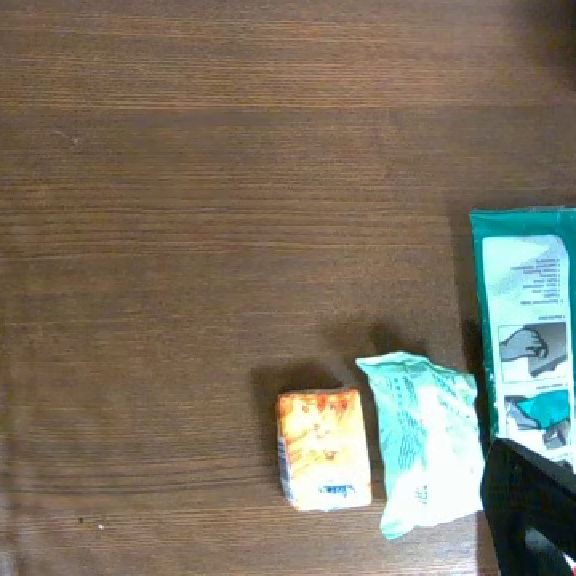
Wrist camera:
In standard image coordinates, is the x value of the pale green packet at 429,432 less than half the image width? no
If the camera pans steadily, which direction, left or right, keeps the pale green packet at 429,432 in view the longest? right
